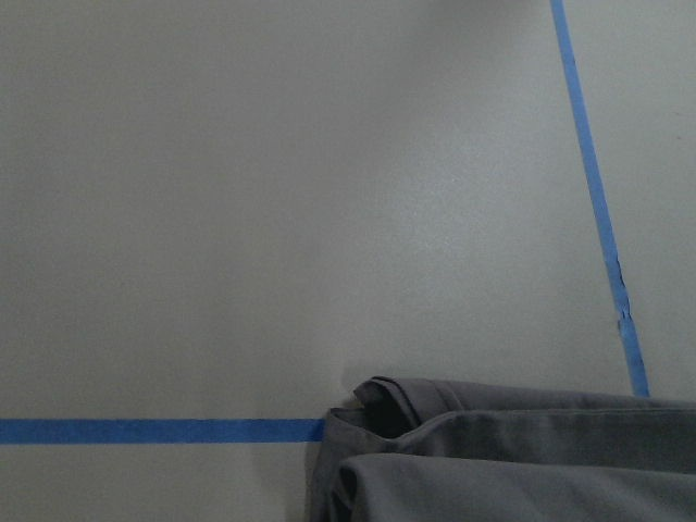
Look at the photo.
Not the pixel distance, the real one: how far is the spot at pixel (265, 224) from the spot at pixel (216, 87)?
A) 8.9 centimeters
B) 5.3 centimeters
A
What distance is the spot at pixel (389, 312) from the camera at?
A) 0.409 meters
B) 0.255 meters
B
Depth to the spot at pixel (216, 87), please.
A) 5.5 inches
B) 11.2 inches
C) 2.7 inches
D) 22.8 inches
B
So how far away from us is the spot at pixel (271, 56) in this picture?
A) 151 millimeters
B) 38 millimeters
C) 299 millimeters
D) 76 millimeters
C
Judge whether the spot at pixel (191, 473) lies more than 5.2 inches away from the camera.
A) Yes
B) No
A
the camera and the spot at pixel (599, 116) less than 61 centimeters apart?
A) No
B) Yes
B
